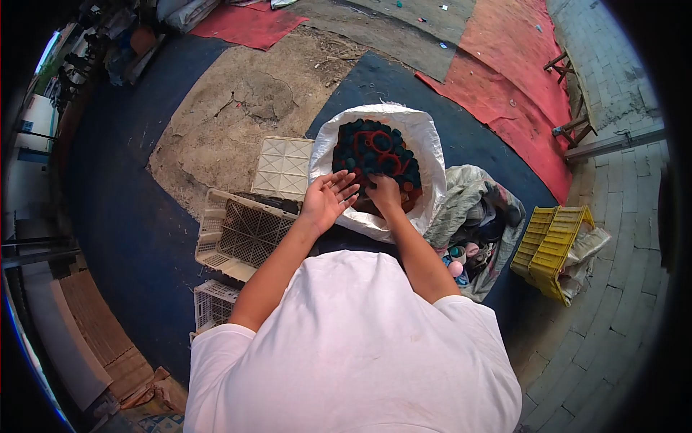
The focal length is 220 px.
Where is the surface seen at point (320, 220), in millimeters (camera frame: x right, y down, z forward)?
(-38, 6, 452)

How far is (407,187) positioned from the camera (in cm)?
68.7

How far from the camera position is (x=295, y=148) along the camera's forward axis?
1.16 meters

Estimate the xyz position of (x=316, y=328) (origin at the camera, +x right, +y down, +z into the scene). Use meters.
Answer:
(-0.025, 0.127, 0.230)

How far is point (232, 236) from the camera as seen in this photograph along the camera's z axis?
1.04 metres

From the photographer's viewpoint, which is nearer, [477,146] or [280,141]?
[280,141]

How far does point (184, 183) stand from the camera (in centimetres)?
148.7

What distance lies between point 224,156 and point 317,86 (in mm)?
876

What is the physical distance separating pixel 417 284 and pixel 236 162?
148.6 cm

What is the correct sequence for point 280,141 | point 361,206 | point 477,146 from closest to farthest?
1. point 361,206
2. point 280,141
3. point 477,146

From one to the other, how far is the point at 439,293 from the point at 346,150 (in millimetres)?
507

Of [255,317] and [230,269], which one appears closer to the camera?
[255,317]

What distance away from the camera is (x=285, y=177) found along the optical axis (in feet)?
3.79

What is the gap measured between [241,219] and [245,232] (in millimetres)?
69

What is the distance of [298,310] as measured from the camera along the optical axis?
0.28 meters

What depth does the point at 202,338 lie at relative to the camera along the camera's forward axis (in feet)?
0.94

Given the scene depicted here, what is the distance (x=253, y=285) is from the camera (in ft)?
1.28

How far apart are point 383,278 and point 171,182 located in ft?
6.40

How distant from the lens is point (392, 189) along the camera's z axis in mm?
564

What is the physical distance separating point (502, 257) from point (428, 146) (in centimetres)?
59.4

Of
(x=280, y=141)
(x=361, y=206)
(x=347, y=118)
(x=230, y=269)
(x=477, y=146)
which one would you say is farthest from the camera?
(x=477, y=146)

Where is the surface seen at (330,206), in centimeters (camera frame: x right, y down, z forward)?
(-1.9, -2.5, 49.0)

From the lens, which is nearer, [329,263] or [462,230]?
[329,263]
